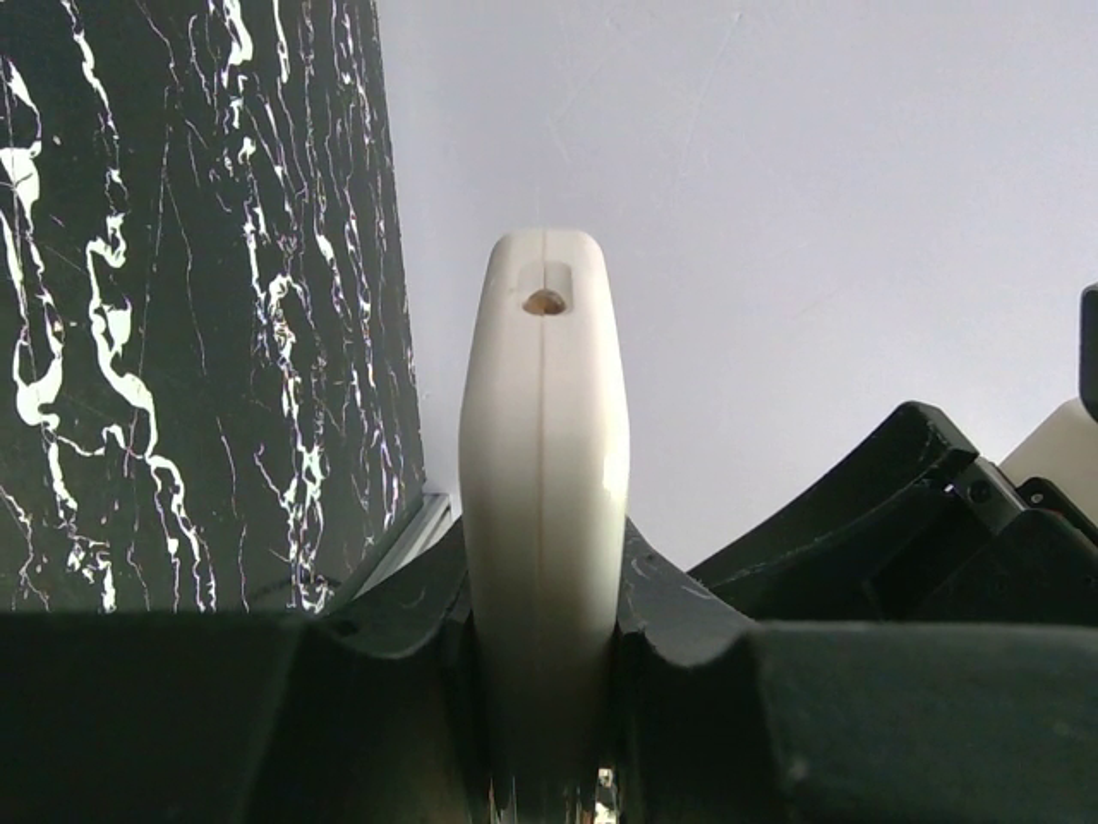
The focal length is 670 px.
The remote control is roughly 2 centimeters across.
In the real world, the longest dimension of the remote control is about 7 centimeters.
